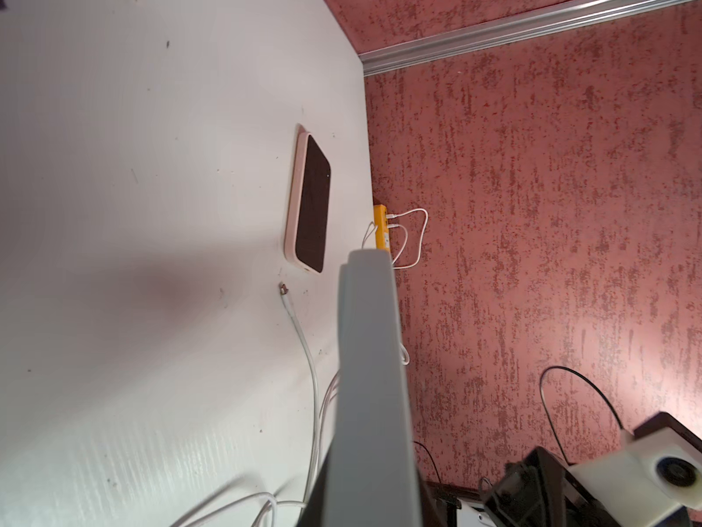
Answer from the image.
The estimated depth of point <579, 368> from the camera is 634 millimeters.
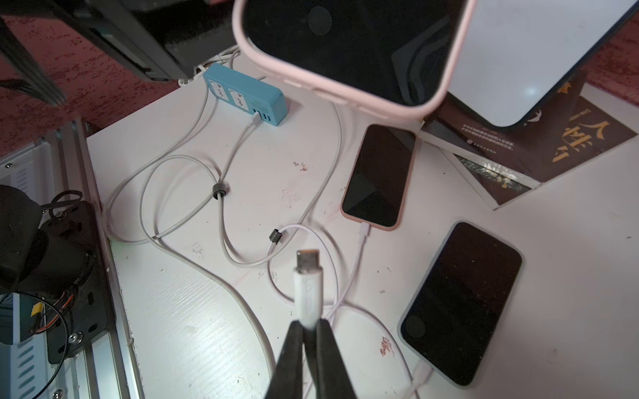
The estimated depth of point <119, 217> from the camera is 345 millimeters.
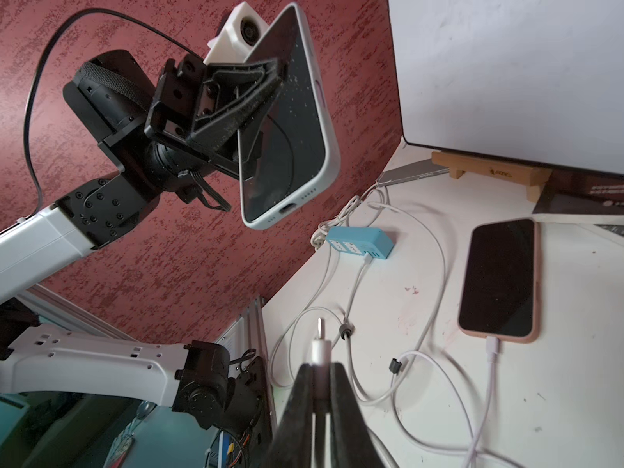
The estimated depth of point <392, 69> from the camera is 650 millimeters.
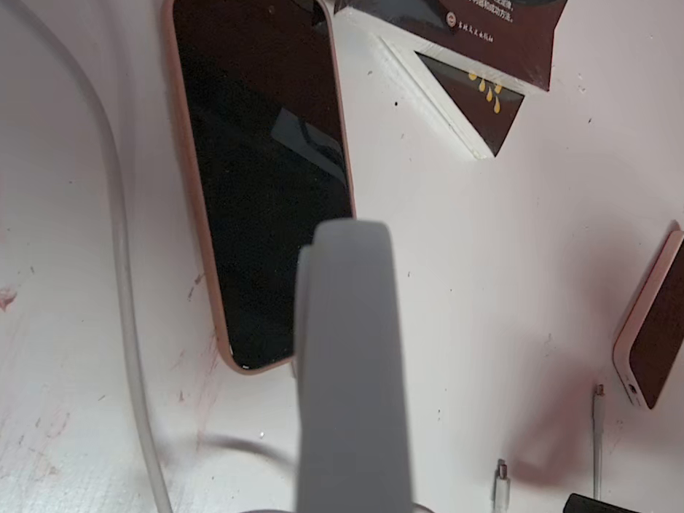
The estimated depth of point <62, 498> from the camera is 182 millimeters.
